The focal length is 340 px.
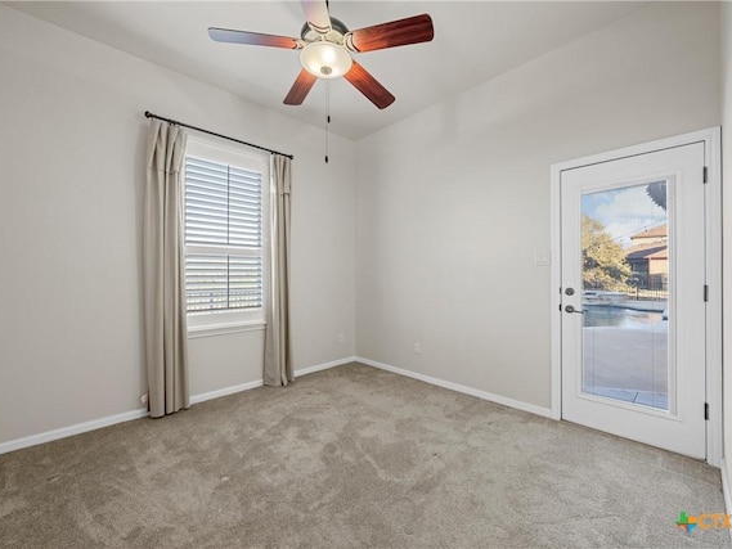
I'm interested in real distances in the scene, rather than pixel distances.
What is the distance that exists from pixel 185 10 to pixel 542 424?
13.2ft

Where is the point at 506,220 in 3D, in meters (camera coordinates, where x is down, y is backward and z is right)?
(-0.50, -3.13, 1.29)

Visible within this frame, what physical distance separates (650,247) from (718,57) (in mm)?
1204

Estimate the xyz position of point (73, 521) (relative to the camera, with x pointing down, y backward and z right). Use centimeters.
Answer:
(121, -172, -143)

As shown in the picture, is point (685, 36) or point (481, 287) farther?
point (481, 287)

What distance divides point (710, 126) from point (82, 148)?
4369 mm

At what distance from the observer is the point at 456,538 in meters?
1.56

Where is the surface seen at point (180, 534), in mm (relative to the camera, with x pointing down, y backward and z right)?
(1206, -1614, -857)

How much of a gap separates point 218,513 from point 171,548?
24 cm

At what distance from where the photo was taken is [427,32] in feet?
6.37

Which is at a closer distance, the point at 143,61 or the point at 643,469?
the point at 643,469

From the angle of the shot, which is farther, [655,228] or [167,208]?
[167,208]

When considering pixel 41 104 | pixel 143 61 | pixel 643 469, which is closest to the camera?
pixel 643 469

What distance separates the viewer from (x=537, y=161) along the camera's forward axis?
293cm

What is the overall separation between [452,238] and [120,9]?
3192 mm

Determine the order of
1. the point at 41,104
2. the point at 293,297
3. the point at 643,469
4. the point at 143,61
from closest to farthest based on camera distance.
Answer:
the point at 643,469, the point at 41,104, the point at 143,61, the point at 293,297

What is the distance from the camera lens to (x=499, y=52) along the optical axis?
2833 mm

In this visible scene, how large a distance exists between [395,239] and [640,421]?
2.80 m

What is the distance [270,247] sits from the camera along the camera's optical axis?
3791mm

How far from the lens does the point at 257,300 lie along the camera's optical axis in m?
3.78

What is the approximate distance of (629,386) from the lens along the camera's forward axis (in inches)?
95.8

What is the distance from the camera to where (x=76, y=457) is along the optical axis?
231cm

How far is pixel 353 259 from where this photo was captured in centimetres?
470
